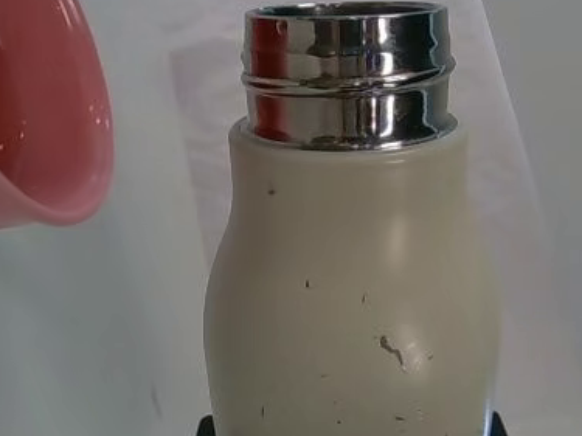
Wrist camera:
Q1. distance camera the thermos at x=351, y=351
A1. around 4.7 inches

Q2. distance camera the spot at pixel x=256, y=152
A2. around 4.6 inches

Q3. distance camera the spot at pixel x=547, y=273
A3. around 21.3 inches

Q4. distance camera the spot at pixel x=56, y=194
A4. around 5.0 inches

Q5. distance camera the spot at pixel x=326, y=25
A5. around 4.2 inches

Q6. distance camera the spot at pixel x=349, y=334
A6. around 4.7 inches

